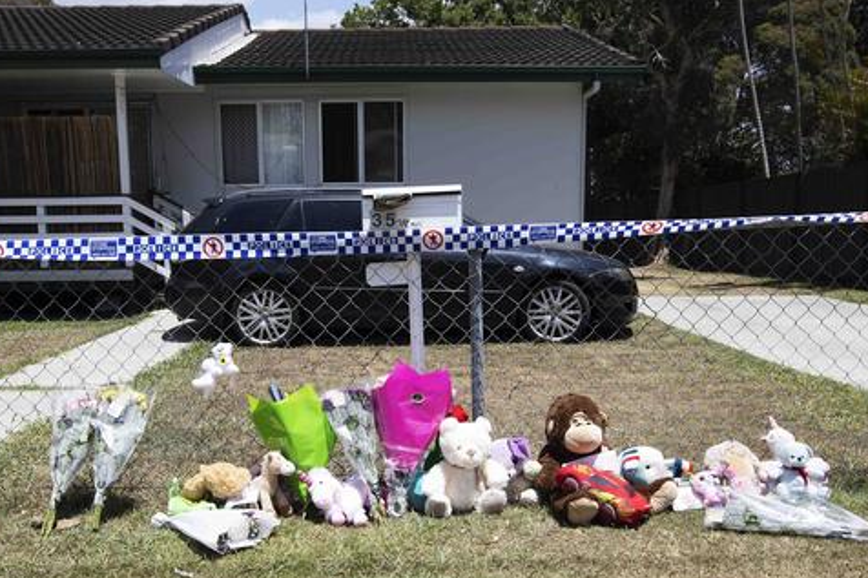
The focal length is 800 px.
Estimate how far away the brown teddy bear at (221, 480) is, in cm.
352.9
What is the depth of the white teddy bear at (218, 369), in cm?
392.6
